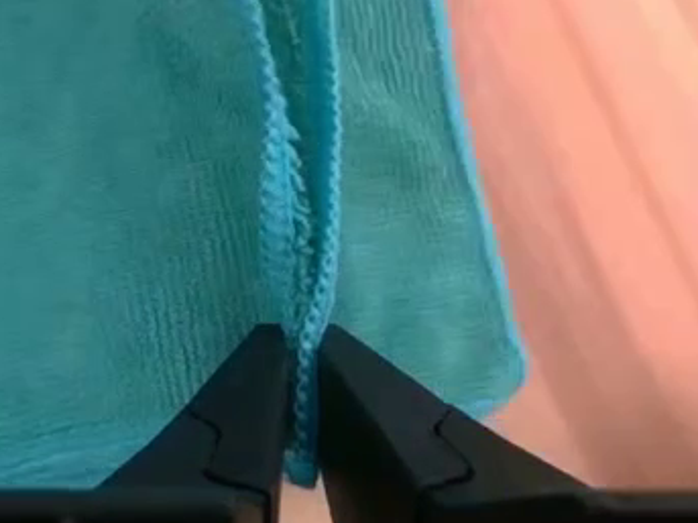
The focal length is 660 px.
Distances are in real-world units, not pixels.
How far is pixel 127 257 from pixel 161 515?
101mm

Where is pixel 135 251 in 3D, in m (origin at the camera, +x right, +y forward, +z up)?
(-0.043, 0.129, 0.002)

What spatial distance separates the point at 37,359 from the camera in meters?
0.124

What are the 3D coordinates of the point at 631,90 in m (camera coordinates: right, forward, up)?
(0.074, 0.186, 0.046)

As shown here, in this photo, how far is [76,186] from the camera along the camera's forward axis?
0.130 m

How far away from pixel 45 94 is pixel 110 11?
2.3cm

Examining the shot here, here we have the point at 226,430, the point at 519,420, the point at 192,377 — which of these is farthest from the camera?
the point at 519,420

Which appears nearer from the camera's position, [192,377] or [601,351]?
[192,377]

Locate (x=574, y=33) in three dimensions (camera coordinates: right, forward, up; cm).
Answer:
(5.9, 18.3, 6.0)

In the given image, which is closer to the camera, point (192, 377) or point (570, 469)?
point (192, 377)

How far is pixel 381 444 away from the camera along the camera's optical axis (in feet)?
0.244

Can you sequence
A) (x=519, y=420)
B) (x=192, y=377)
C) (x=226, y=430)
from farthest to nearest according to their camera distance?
(x=519, y=420) → (x=192, y=377) → (x=226, y=430)

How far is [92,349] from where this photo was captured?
0.411ft

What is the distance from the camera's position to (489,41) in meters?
0.174

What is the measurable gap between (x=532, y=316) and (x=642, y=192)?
0.047m

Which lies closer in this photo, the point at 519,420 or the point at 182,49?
the point at 182,49

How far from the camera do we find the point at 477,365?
0.145 m

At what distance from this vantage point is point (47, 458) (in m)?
0.121

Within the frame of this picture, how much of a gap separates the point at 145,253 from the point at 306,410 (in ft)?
0.168

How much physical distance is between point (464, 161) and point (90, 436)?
3.95 inches

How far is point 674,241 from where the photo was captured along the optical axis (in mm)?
184

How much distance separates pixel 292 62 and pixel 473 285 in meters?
0.062

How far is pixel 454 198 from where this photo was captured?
0.501ft
